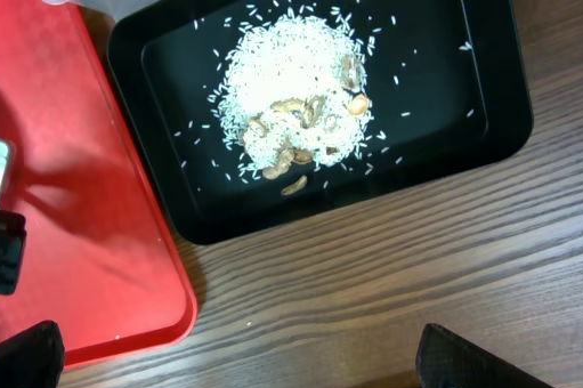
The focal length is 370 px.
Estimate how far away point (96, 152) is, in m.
0.344
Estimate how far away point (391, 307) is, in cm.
33.5
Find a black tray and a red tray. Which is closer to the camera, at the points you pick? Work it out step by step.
Black tray: pixel (456, 81), depth ≈ 27.9 cm
Red tray: pixel (104, 283), depth ≈ 37.9 cm
Compare the depths: 27.9 < 37.9
Closer to the camera: black tray
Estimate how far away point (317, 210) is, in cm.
30.1
